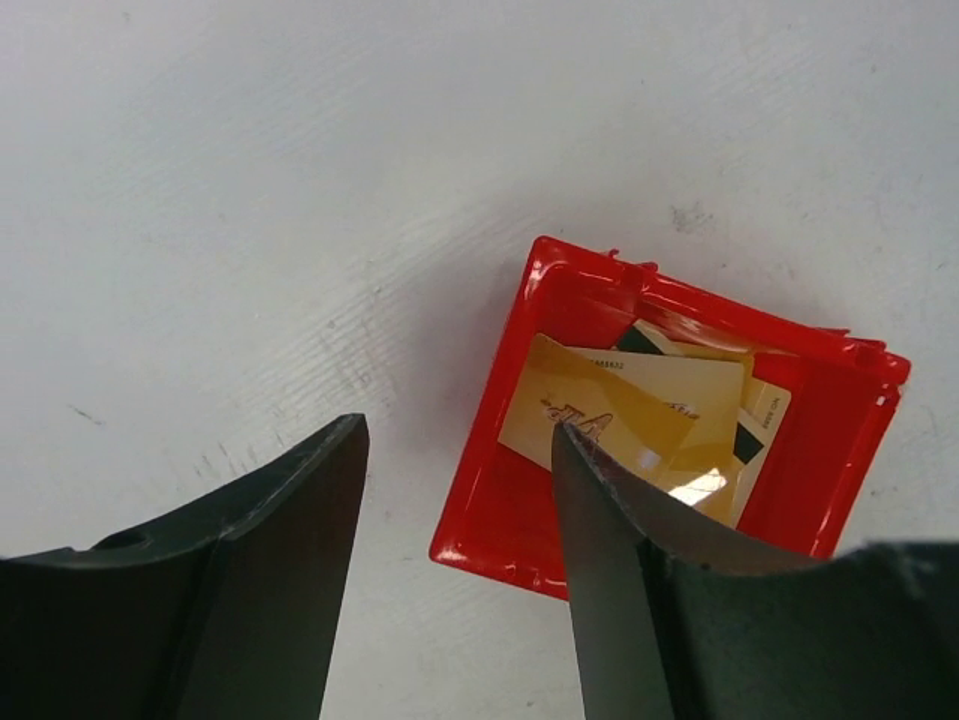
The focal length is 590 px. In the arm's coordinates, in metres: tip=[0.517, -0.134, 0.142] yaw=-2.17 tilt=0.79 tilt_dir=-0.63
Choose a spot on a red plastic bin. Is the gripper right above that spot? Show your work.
Red plastic bin: at (504, 551)
Where the gripper would land: (460, 376)
Offset right in the picture ≈ 0.016 m
Offset up in the picture ≈ -0.055 m
Picture right, in the arm's axes = (cos(yaw), sin(yaw)) = (cos(-2.17), sin(-2.17)) = (-0.564, -0.826)
Picture up, in the arm's axes = (-sin(yaw), cos(yaw)) = (0.826, -0.564)
Move = offset right × picture right + offset up × picture up = 0.016 × (-0.564, -0.826) + (-0.055) × (0.826, -0.564) = (-0.054, 0.018) m
Goal = tip + move = (0.517, -0.134) + (-0.054, 0.018) = (0.463, -0.116) m
Length of the move = √((-0.054)² + 0.018²) = 0.057 m
Lined up (within 0.02 m)? 0.057 ≥ 0.02, so no
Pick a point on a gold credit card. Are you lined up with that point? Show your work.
Gold credit card: at (561, 389)
Where the gripper would land: (460, 376)
Offset right in the picture ≈ 0.046 m
Offset up in the picture ≈ -0.005 m
Picture right, in the arm's axes = (cos(yaw), sin(yaw)) = (cos(-2.17), sin(-2.17)) = (-0.564, -0.826)
Picture up, in the arm's axes = (-sin(yaw), cos(yaw)) = (0.826, -0.564)
Move = offset right × picture right + offset up × picture up = 0.046 × (-0.564, -0.826) + (-0.005) × (0.826, -0.564) = (-0.030, -0.035) m
Goal = tip + move = (0.517, -0.134) + (-0.030, -0.035) = (0.487, -0.169) m
Length of the move = √((-0.030)² + (-0.035)²) = 0.046 m
Lined up (within 0.02 m)? 0.046 ≥ 0.02, so no
